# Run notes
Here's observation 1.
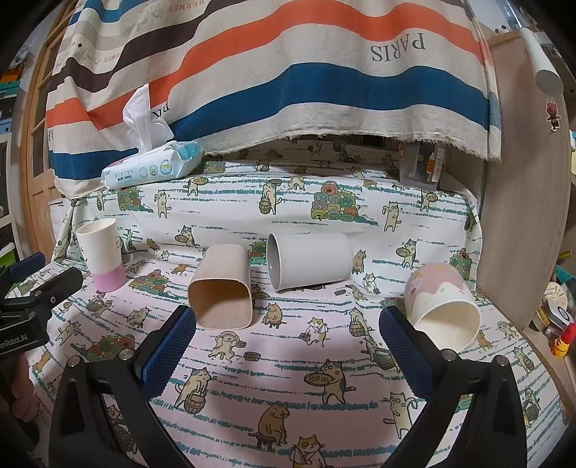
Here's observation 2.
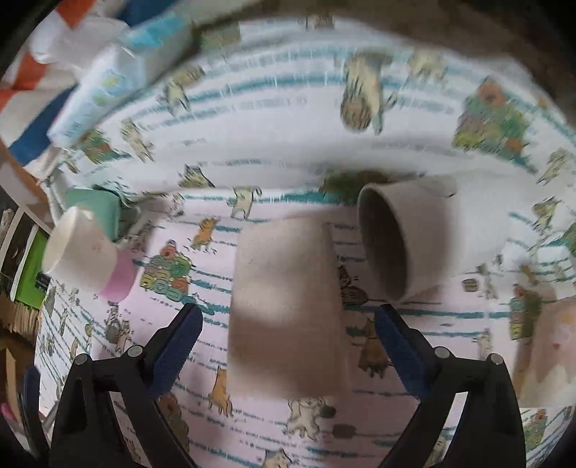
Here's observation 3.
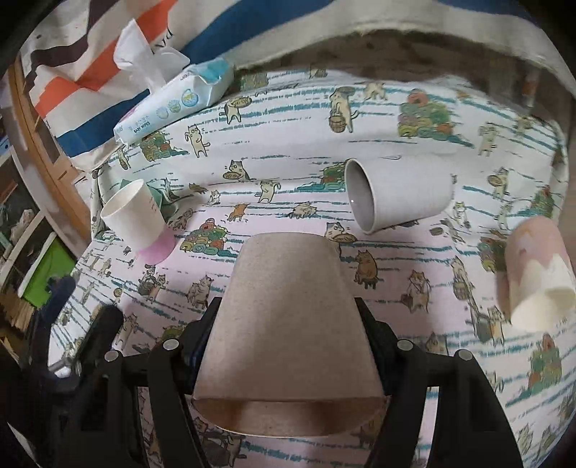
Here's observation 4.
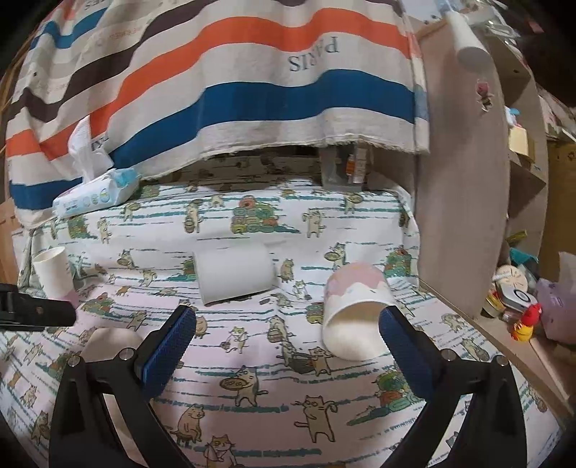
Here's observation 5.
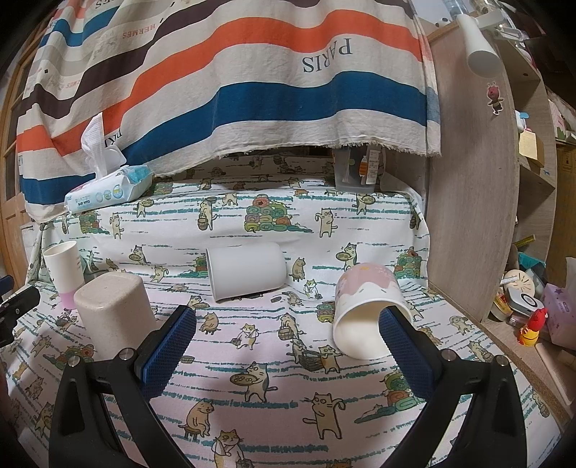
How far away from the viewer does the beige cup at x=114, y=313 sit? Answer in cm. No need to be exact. 12 cm.
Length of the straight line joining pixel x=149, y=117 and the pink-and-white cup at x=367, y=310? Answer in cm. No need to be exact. 51 cm.
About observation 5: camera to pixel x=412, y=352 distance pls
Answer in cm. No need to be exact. 7 cm.
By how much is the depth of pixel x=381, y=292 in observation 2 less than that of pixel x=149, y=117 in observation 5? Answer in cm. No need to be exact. 17 cm.
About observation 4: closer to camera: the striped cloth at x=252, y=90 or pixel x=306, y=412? Pixel x=306, y=412.
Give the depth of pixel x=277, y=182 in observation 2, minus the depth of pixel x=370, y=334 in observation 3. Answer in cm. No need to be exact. 10 cm.
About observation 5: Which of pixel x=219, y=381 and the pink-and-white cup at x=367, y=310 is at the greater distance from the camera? The pink-and-white cup at x=367, y=310.
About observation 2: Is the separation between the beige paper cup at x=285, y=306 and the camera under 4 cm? No.
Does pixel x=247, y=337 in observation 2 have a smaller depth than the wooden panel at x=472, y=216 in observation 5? Yes.
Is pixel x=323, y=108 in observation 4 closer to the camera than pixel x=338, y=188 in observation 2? No.
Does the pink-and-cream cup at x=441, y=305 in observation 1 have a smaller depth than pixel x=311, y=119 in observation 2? No.
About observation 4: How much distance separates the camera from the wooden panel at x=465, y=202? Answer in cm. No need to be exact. 25 cm.
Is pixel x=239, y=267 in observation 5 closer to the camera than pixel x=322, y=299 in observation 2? No.
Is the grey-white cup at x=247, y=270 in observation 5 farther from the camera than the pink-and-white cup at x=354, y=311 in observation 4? Yes.
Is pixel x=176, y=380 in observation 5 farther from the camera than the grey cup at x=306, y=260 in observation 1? No.
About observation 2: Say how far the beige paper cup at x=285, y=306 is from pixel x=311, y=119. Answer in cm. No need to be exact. 11 cm.
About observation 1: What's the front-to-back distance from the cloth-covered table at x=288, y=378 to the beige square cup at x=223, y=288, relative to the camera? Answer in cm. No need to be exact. 11 cm.
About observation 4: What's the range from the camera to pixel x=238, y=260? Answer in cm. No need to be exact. 30 cm.
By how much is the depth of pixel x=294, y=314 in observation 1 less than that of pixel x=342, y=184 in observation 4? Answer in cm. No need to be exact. 9 cm.
